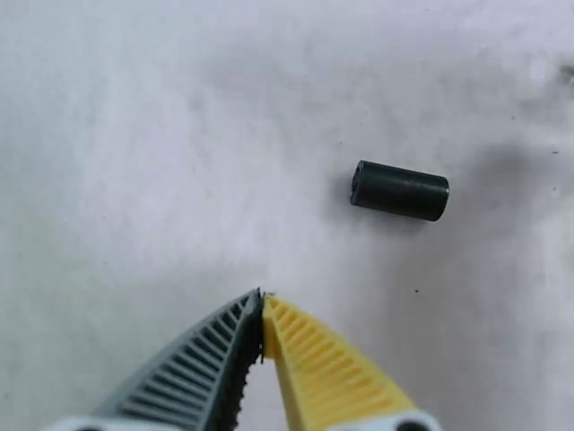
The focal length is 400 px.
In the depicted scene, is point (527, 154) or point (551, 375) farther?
point (527, 154)

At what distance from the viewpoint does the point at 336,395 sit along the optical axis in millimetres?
84

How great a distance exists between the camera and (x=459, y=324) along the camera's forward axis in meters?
0.150

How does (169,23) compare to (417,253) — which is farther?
(169,23)

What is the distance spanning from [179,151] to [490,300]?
5.26 inches

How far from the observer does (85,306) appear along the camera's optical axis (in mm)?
144

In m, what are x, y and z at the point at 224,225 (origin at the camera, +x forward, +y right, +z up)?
(0.155, -0.025, -0.004)

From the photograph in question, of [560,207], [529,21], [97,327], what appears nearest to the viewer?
[97,327]

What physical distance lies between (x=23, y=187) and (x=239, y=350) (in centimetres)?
11.5

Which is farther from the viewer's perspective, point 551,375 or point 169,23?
point 169,23

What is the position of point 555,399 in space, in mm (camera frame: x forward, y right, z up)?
(144, 96, -66)

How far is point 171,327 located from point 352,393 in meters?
0.080

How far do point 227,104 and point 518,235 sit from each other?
5.10 inches

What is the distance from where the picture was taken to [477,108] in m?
0.177

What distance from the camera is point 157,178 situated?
15.9 cm

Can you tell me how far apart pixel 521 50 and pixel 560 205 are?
7.5cm

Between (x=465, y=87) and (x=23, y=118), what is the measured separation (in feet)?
0.611

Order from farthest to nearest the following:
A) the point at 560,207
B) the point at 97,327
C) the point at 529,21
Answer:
the point at 529,21
the point at 560,207
the point at 97,327

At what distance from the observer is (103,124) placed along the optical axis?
0.165 m

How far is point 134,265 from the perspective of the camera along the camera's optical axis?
0.149 meters

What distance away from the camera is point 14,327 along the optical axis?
141 mm

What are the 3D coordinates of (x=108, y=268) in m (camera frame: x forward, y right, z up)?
(0.148, -0.066, -0.019)

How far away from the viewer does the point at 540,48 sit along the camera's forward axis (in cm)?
18.8
